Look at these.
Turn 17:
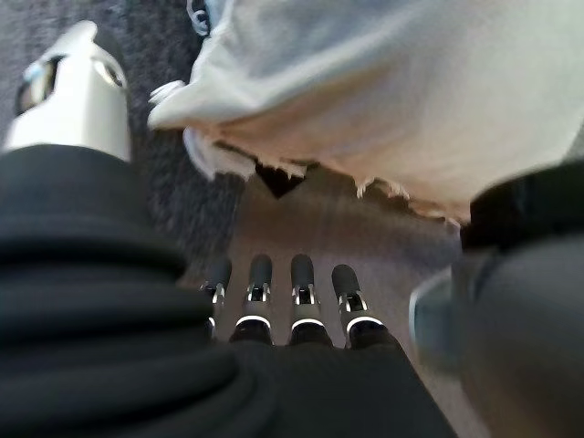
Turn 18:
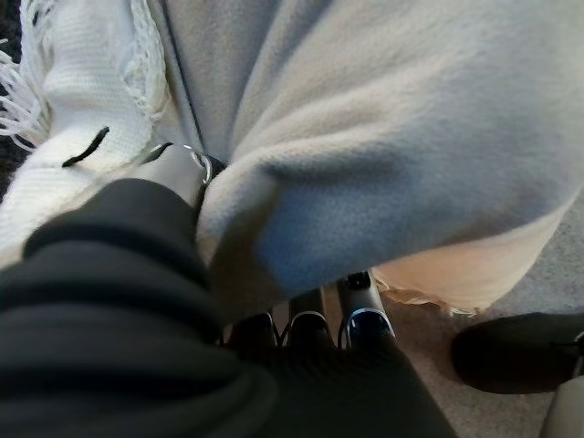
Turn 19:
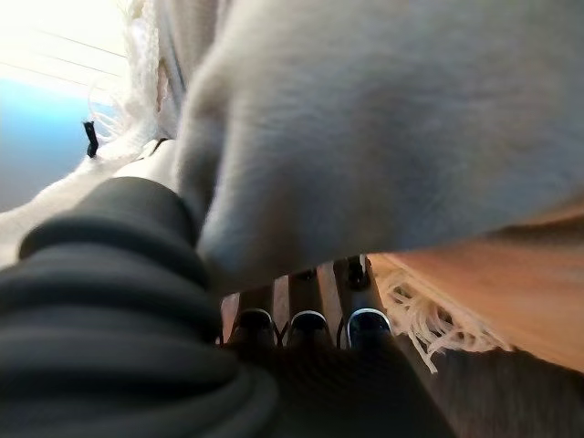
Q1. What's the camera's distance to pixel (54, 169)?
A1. 561 mm

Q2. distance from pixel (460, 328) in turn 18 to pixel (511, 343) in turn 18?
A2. 44 mm

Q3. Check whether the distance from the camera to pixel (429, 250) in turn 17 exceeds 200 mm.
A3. yes

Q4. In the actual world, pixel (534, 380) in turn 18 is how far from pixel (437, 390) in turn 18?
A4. 81 mm

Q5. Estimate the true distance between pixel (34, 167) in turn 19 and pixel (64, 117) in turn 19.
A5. 111 mm

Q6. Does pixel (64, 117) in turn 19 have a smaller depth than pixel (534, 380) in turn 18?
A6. no

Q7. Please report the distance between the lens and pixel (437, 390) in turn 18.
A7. 280 mm

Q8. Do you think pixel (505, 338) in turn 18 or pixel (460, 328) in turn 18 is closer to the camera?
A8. pixel (505, 338) in turn 18

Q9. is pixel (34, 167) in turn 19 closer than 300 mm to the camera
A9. no

